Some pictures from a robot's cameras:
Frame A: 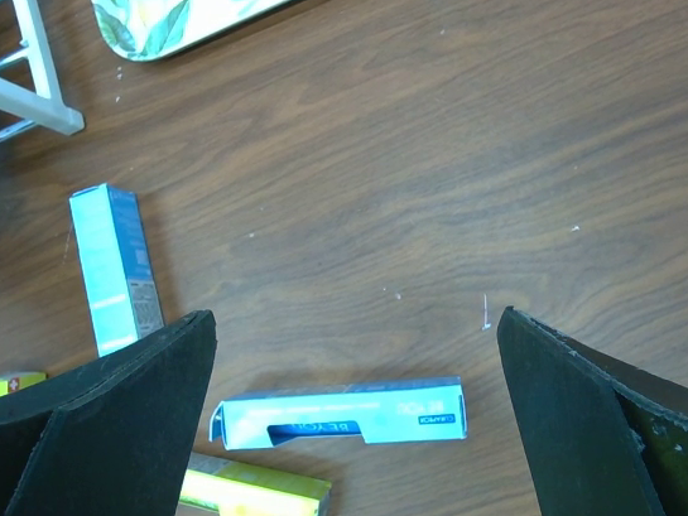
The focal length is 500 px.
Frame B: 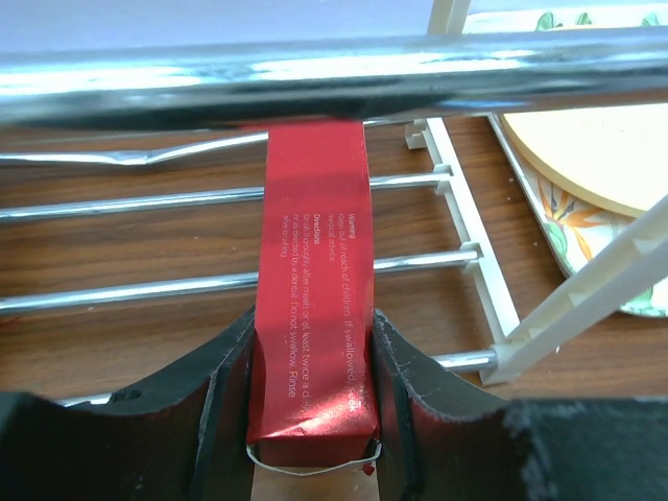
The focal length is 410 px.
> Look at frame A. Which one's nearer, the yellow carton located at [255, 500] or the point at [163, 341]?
point at [163, 341]
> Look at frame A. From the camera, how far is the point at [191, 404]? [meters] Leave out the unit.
0.130
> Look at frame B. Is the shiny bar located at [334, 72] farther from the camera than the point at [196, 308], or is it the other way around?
point at [196, 308]
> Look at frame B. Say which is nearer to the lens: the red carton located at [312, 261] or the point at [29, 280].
red carton located at [312, 261]
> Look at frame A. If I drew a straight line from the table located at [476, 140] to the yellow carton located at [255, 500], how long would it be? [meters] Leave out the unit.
0.286
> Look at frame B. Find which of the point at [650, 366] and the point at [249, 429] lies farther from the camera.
point at [650, 366]
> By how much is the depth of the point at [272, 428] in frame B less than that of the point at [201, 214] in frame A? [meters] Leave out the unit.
0.280
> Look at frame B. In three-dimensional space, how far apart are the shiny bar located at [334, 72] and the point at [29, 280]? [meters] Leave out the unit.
0.247
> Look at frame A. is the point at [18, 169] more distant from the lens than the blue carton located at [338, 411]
yes
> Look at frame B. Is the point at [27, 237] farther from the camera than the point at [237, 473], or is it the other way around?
point at [27, 237]
